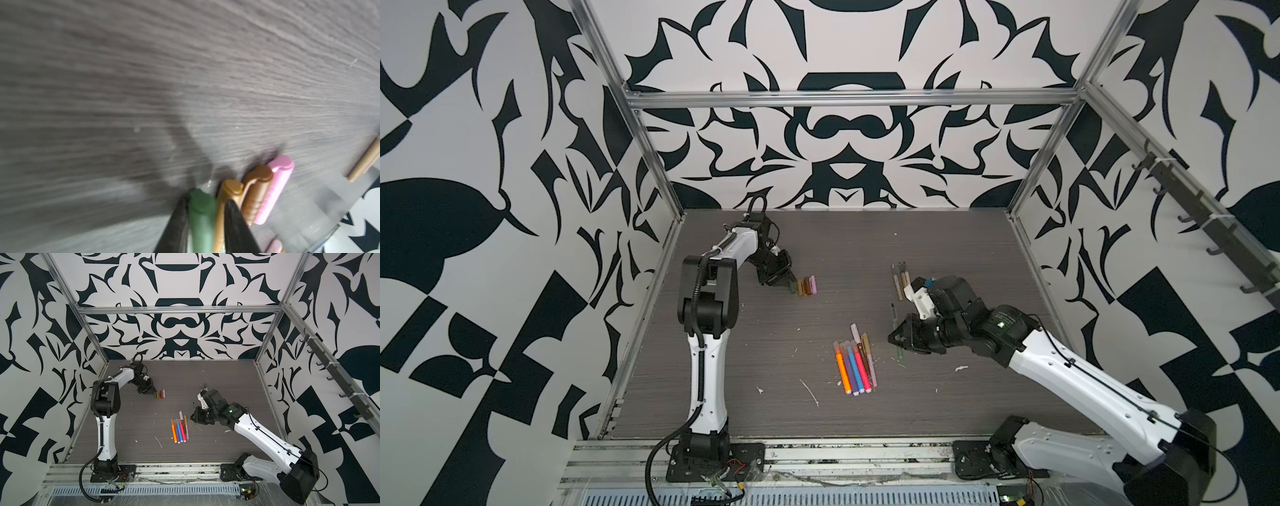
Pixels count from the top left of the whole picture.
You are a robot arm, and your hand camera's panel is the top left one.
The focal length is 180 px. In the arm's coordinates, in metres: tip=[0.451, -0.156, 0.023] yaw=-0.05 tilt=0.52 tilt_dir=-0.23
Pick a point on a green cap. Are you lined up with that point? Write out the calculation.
Green cap: at (201, 228)
Spot straight below the gripper: (203, 212)
Error right in the image ≈ -0.004 m
Error up in the image ≈ -0.003 m
Image right, in the arm's axes = (cos(yaw), sin(yaw)) = (cos(-0.05), sin(-0.05)) = (0.999, -0.050)
Image up, in the arm's axes = (-sin(yaw), cos(yaw)) = (0.050, 0.999)
Move = error right × image right + error up × image up = -0.004 × (0.999, -0.050) + (-0.003) × (0.050, 0.999) = (-0.004, -0.003) m
Goal = tip + move = (0.451, -0.156) + (-0.004, -0.003) = (0.447, -0.159) m
Distance to move = √((-0.004)² + (-0.003)²) = 0.005 m
Lined up (within 0.02 m)? 0.005 < 0.02, so yes
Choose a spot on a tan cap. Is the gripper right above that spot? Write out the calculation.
Tan cap: at (231, 190)
Spot straight below the gripper: (203, 212)
Error right in the image ≈ 0.017 m
Error up in the image ≈ 0.007 m
Image right, in the arm's axes = (cos(yaw), sin(yaw)) = (cos(-0.05), sin(-0.05)) = (0.999, -0.050)
Image up, in the arm's axes = (-sin(yaw), cos(yaw)) = (0.050, 0.999)
Move = error right × image right + error up × image up = 0.017 × (0.999, -0.050) + 0.007 × (0.050, 0.999) = (0.017, 0.006) m
Goal = tip + move = (0.451, -0.156) + (0.017, 0.006) = (0.468, -0.150) m
Distance to move = √(0.017² + 0.006²) = 0.018 m
Lined up (within 0.02 m)? 0.018 < 0.02, so yes
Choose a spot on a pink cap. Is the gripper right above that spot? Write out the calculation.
Pink cap: at (276, 186)
Spot straight below the gripper: (203, 212)
Error right in the image ≈ 0.055 m
Error up in the image ≈ -0.013 m (as if seen from straight overhead; perspective puts the point's pixel above the landing spot)
Image right, in the arm's axes = (cos(yaw), sin(yaw)) = (cos(-0.05), sin(-0.05)) = (0.999, -0.050)
Image up, in the arm's axes = (-sin(yaw), cos(yaw)) = (0.050, 0.999)
Move = error right × image right + error up × image up = 0.055 × (0.999, -0.050) + (-0.013) × (0.050, 0.999) = (0.054, -0.016) m
Goal = tip + move = (0.451, -0.156) + (0.054, -0.016) = (0.505, -0.172) m
Distance to move = √(0.054² + (-0.016)²) = 0.056 m
Lined up (within 0.02 m)? 0.056 ≥ 0.02, so no
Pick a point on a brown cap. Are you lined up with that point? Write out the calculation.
Brown cap: at (256, 191)
Spot straight below the gripper: (203, 212)
Error right in the image ≈ 0.037 m
Error up in the image ≈ -0.008 m (as if seen from straight overhead; perspective puts the point's pixel above the landing spot)
Image right, in the arm's axes = (cos(yaw), sin(yaw)) = (cos(-0.05), sin(-0.05)) = (0.999, -0.050)
Image up, in the arm's axes = (-sin(yaw), cos(yaw)) = (0.050, 0.999)
Move = error right × image right + error up × image up = 0.037 × (0.999, -0.050) + (-0.008) × (0.050, 0.999) = (0.037, -0.010) m
Goal = tip + move = (0.451, -0.156) + (0.037, -0.010) = (0.488, -0.166) m
Distance to move = √(0.037² + (-0.010)²) = 0.038 m
Lined up (within 0.02 m)? 0.038 ≥ 0.02, so no
